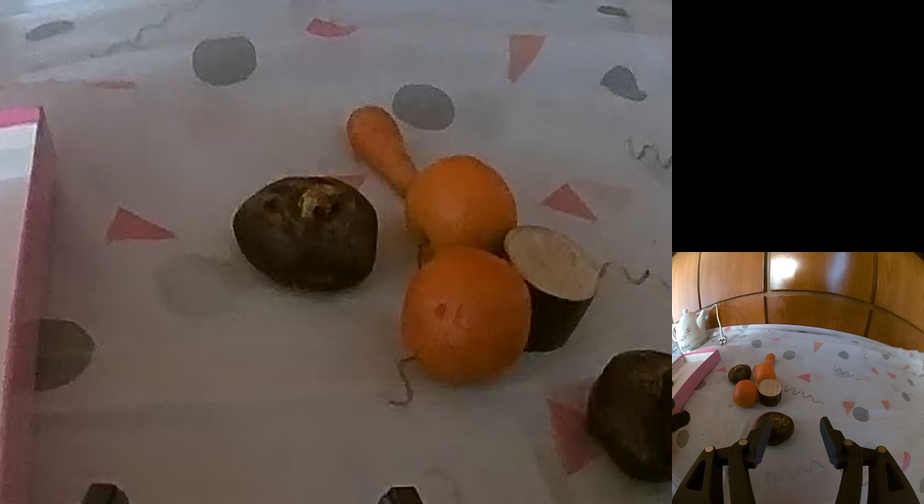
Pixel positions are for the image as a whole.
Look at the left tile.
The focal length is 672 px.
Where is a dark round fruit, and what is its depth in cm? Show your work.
Location: (304, 230)
Edge pixels: (234, 235), (377, 235)
Apparent size = 377 - 234 = 143 px
Actual size ≈ 4.7 cm
Depth = focal length · actual size / apparent size = 672 · 4.7 / 143 = 22.1 cm
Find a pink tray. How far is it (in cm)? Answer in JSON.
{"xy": [19, 330], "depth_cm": 17.1}
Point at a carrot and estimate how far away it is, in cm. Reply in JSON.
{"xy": [380, 135], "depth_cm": 27.0}
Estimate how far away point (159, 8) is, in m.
0.377
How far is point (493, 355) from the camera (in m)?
0.182
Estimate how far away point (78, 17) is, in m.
0.380
